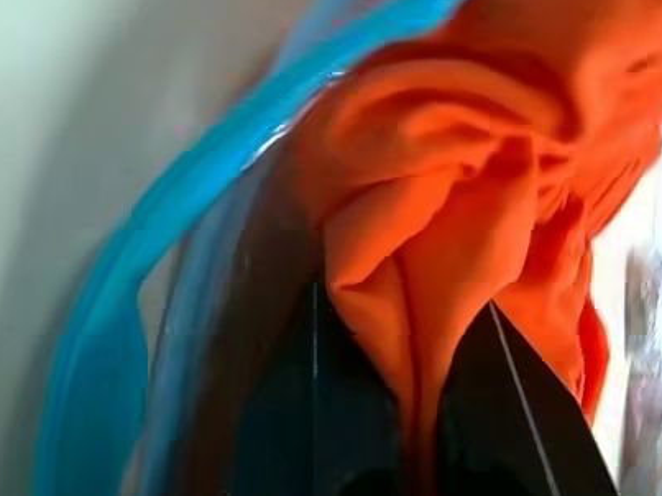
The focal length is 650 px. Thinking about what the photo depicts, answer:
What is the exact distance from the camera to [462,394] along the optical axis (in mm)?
66

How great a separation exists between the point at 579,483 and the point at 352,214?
3.4 cm

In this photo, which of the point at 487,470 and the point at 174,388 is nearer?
the point at 487,470

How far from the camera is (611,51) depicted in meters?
0.072

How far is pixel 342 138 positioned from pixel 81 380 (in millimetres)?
42

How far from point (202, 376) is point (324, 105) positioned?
3.8 centimetres

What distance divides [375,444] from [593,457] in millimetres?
22

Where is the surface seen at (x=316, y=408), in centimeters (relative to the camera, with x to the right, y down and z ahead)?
(-0.1, 1.5, 6.4)

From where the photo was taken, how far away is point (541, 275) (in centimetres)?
9.6

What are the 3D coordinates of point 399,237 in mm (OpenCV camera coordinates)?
(7, -1, 70)

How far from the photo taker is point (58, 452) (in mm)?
76

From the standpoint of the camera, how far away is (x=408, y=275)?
70 millimetres

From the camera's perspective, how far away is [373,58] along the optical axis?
7.8 centimetres

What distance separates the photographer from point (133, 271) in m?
0.079

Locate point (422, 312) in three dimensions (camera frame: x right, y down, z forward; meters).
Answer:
(0.010, 0.007, 0.069)

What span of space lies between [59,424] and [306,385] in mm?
31

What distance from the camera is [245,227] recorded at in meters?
0.084

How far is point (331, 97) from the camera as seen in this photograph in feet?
0.249
